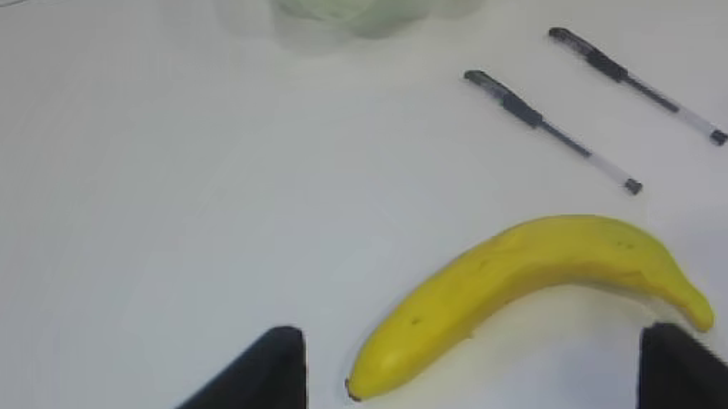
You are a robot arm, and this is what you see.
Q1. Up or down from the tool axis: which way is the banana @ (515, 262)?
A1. down

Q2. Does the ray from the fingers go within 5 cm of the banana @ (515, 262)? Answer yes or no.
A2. no

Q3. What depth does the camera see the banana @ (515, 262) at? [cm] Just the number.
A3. 38.2

